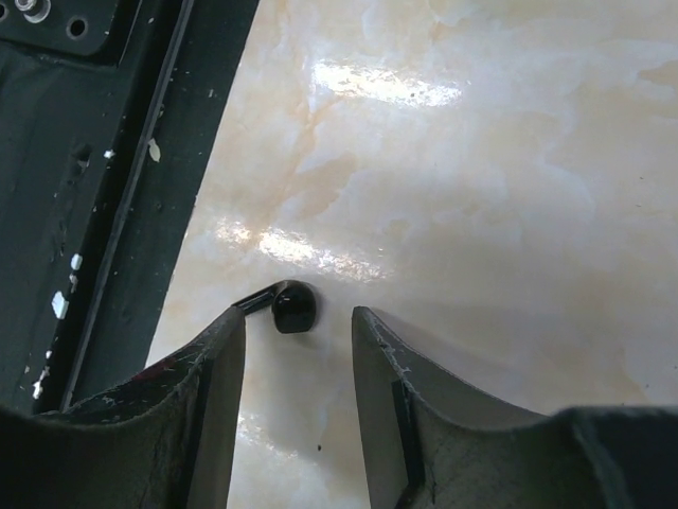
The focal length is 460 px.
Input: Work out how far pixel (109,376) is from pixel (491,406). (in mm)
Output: Estimated: 151 mm.
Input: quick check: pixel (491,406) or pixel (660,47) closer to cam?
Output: Pixel (491,406), by the look of it.
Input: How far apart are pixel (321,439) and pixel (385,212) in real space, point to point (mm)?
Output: roughly 80 mm
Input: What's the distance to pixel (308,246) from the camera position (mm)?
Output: Pixel (308,246) sits about 162 mm away.
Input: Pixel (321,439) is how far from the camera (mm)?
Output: Approximately 156 mm.
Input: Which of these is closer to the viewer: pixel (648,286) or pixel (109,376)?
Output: Going with pixel (648,286).
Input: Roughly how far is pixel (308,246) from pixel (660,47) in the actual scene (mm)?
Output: Estimated: 128 mm.
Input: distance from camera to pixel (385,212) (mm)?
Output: That's 159 mm.
